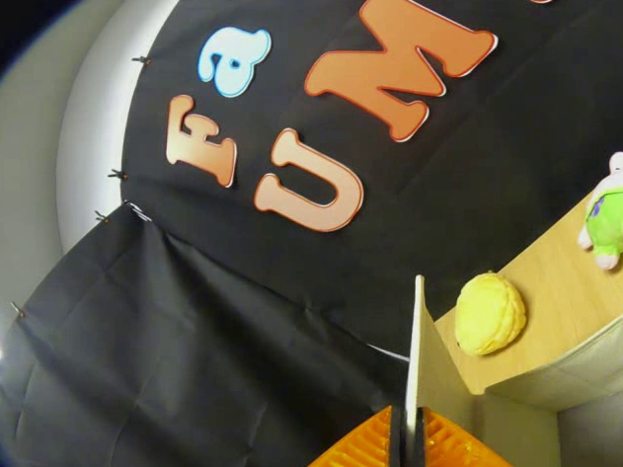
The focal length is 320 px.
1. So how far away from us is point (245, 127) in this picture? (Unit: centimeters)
85.2
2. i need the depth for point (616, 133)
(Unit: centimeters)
45.4
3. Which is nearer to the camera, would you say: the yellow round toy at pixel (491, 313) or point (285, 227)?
yellow round toy at pixel (491, 313)
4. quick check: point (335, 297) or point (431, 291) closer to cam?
point (431, 291)
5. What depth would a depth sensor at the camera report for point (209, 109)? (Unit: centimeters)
85.8
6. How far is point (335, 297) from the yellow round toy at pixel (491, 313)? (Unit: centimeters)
67.4
